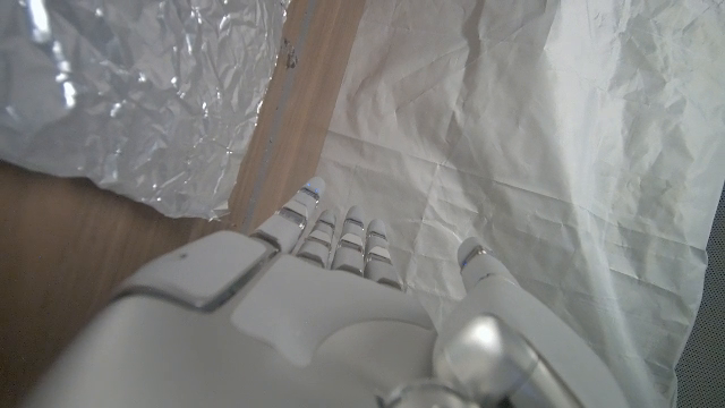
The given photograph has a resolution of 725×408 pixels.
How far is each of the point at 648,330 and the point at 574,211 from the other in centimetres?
31.0

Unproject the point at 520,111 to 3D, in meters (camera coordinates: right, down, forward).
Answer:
(0.291, -0.178, 0.478)

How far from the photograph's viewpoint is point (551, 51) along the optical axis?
46.8 centimetres

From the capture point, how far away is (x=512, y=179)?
492 millimetres

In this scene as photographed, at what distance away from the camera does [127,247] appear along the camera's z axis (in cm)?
13.7

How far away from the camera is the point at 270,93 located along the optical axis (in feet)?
0.793

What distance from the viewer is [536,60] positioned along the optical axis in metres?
0.469

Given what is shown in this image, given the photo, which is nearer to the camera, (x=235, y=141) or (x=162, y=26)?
(x=162, y=26)

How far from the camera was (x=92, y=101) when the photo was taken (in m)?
0.096

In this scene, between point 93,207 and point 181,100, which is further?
point 181,100

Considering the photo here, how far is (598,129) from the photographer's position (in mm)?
518

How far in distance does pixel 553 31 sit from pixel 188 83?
0.607m

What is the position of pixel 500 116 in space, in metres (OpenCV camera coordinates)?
(0.256, -0.172, 0.484)

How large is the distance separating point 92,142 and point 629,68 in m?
0.816

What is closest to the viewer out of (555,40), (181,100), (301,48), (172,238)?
(181,100)

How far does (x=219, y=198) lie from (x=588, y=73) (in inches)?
27.09

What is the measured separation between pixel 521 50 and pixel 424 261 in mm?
417

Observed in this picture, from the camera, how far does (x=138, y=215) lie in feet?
0.456

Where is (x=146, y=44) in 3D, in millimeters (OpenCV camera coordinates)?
(-97, -68, 111)

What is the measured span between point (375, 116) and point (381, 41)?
15.0 cm

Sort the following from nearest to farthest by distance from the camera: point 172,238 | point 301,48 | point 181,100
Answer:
point 181,100 < point 172,238 < point 301,48

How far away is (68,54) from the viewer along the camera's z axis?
0.087m
